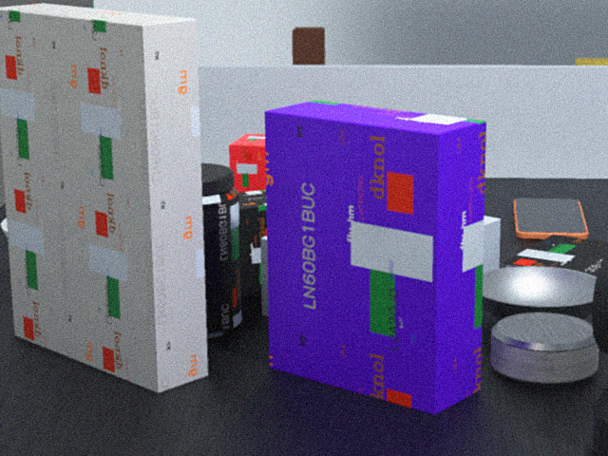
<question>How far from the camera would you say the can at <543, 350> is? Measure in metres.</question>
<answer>1.045 meters</answer>
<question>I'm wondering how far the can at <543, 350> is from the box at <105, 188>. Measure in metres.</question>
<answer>0.360 meters</answer>
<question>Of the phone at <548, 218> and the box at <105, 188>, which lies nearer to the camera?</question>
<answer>the box</answer>
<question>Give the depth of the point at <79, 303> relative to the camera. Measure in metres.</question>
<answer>1.106 meters</answer>
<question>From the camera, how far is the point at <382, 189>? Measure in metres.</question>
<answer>0.991 meters</answer>
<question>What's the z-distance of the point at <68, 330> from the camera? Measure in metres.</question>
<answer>1.124 meters</answer>
